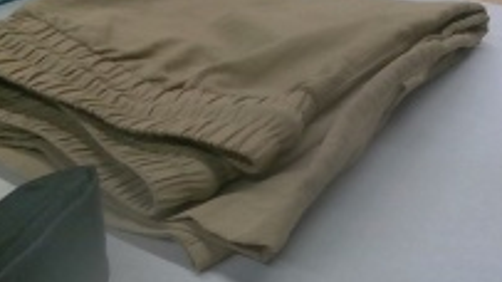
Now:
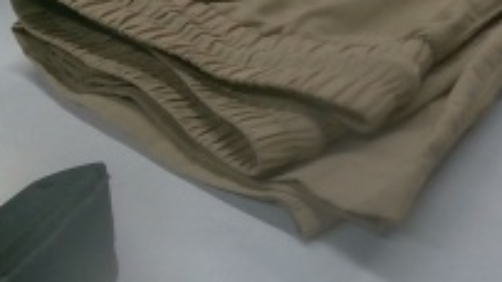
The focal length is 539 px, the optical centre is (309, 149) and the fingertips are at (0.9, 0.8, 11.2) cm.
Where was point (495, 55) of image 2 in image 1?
[366, 104]
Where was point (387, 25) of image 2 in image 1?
[278, 80]
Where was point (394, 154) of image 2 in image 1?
[278, 192]
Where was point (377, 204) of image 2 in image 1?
[257, 234]
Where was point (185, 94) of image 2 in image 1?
[90, 144]
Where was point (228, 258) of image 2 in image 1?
out of view
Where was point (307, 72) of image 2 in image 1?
[201, 122]
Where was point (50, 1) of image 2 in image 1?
out of view
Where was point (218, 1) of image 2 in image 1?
[126, 59]
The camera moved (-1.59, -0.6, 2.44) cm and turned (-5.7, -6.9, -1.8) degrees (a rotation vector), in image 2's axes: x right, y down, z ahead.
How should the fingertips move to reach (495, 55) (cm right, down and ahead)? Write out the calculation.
Same point in image 1: (366, 104)
Lens distortion: small
Corrected for the turn = (366, 104) rotated by (5.7, 6.9, 1.8) degrees = (436, 51)
Shift in x = 436 − 495 = -59 px
Pixels from centre = 436 − 309 = 127 px
Depth = (focal length × move right − pixels from centre × move ahead) / shift = (539 × (-1.59) − 127 × 2.44) / (-59) = (-857.01 − 309.88) / (-59) = -1166.89 / (-59) = 19.8 cm
Right of the camera = (x − centre x) × depth / focal length = (495 − 309) × 19.8 / 539 = 6.8 cm
Down from the camera = (y − centre y) × depth / focal length = (55 − 149) × 19.8 / 539 = -3.5 cm
From the fingertips = (right, down, depth) − fingertips = (6.8, -3.5, 19.8) − (0.9, 0.8, 11.2) = (5.9, -4.3, 8.6) cm
Would closing now pinch that exact spot? no
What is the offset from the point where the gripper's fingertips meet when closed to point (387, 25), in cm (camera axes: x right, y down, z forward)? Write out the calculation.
Same point in image 1: (278, 80)
Lens distortion: small
Corrected for the turn = (278, 80) rotated by (5.7, 6.9, 1.8) degrees = (346, 25)
Shift in x = 346 − 387 = -41 px
Pixels from centre = 346 − 309 = 37 px
Depth = (focal length × move right − pixels from centre × move ahead) / shift = (539 × (-1.59) − 37 × 2.44) / (-41) = (-857.01 − 90.28) / (-41) = -947.29 / (-41) = 23.1 cm
Right of the camera = (x − centre x) × depth / focal length = (387 − 309) × 23.1 / 539 = 3.3 cm
Down from the camera = (y − centre y) × depth / focal length = (25 − 149) × 23.1 / 539 = -5.3 cm
From the fingertips = (right, down, depth) − fingertips = (3.3, -5.3, 23.1) − (0.9, 0.8, 11.2) = (2.4, -6.1, 11.9) cm
Would closing now pinch that exact spot? no
